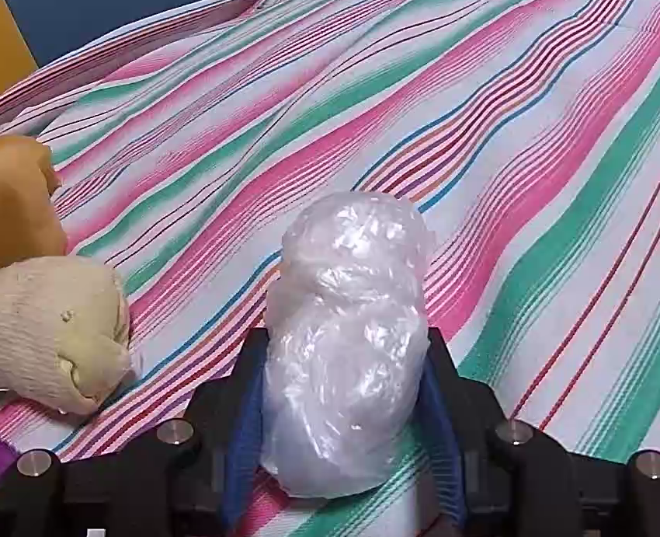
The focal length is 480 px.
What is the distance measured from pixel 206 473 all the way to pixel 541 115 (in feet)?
0.628

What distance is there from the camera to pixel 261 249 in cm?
17.9

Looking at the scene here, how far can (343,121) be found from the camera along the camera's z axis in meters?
0.221

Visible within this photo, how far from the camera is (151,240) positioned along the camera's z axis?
0.690ft

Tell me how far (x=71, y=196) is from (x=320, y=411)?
0.245 m

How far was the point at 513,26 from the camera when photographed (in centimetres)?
25.7

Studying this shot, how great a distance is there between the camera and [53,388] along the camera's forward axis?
131mm

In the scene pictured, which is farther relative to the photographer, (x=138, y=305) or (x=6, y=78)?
(x=6, y=78)

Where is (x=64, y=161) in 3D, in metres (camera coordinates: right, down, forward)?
(-0.192, -0.072, 0.299)

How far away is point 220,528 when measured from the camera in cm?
6.9

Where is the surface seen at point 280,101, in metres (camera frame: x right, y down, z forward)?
(-0.029, -0.097, 0.266)

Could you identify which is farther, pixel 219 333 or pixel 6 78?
pixel 6 78

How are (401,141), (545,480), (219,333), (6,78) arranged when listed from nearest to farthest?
(545,480) → (219,333) → (401,141) → (6,78)

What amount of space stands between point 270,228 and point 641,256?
134 mm

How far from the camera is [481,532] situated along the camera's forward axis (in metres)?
0.069

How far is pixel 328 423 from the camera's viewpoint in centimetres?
9.7

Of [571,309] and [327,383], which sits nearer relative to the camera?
[327,383]

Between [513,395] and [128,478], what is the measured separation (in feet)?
0.298

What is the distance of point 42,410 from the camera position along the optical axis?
15.7cm

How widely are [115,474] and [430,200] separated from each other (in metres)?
0.138

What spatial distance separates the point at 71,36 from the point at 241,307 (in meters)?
0.843

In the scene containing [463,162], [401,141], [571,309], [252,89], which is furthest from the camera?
[252,89]

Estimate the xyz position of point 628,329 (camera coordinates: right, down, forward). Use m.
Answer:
(0.082, 0.019, 0.113)
